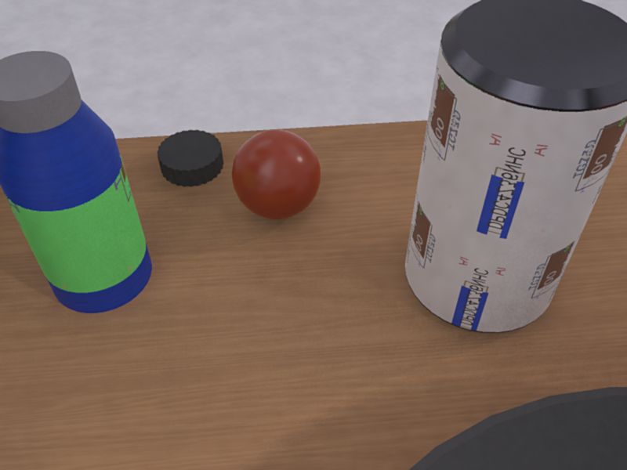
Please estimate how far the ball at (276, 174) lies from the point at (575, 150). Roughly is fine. 13 centimetres
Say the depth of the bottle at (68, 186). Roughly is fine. 23 centimetres
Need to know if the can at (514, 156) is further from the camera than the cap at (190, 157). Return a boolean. false
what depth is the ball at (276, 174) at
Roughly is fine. 29 centimetres
